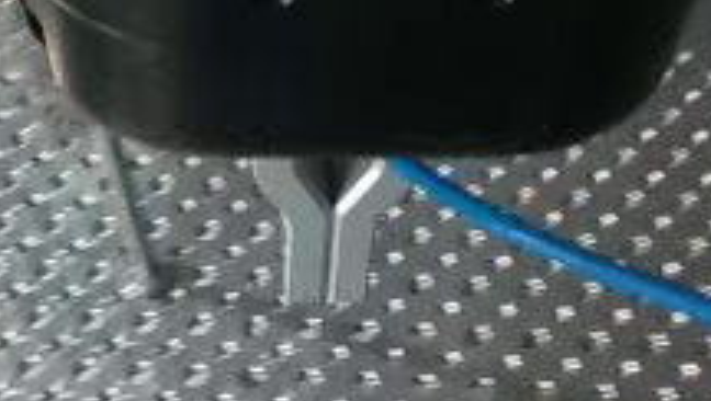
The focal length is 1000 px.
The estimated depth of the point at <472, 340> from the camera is 14.4 in.
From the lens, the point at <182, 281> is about 14.5 in away.
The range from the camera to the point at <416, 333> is 14.4 in.
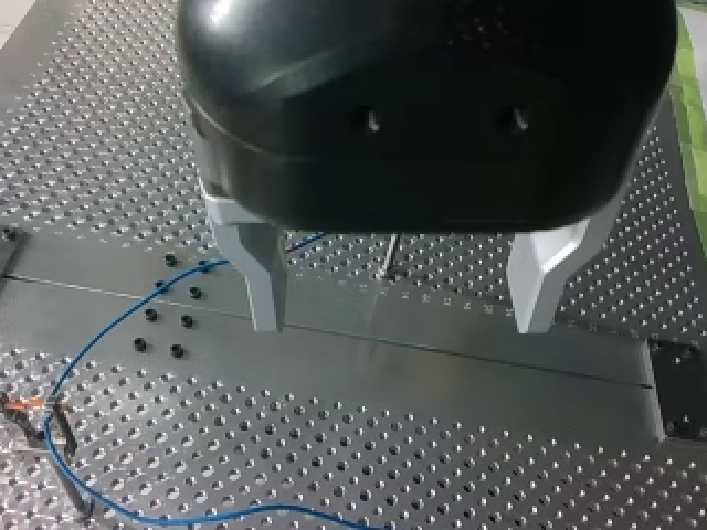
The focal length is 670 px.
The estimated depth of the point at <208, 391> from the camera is 21.1 in.
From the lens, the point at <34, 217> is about 24.3 in away.
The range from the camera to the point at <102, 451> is 19.4 in.
